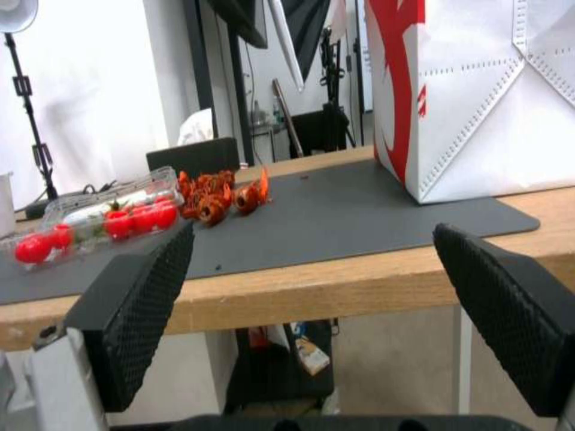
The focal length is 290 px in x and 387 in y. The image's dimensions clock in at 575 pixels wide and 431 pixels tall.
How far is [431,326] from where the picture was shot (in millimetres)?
1382

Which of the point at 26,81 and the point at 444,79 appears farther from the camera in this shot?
the point at 26,81

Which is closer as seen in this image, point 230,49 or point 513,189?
point 513,189

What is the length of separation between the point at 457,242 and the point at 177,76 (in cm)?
100.0

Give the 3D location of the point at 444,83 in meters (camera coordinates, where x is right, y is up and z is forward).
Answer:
(0.142, 0.092, 0.265)

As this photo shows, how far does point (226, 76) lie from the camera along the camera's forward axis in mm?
1246

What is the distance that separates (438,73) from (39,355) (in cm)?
30.2

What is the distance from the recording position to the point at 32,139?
937mm

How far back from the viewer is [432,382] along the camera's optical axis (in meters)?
1.122

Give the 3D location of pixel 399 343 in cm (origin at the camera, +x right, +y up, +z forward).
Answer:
(50.4, -43.9, 132.9)

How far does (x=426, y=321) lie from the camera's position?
4.662 ft

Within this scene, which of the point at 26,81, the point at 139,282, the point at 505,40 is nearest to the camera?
the point at 139,282

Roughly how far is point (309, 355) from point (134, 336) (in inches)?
46.76

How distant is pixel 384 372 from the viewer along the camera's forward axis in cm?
120.5

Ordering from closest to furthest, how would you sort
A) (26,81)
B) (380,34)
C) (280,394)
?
(380,34)
(26,81)
(280,394)

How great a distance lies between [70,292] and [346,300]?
0.257m

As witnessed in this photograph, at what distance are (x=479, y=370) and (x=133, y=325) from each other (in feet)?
4.386

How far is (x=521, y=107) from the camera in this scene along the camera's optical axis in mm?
264

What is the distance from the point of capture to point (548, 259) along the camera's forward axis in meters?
0.178

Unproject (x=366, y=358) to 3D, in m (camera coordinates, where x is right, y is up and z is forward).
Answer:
(0.340, -0.476, 1.284)

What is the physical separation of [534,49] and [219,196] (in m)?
0.342

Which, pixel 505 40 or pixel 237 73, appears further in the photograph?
pixel 237 73

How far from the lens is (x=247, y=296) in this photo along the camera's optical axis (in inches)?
8.41
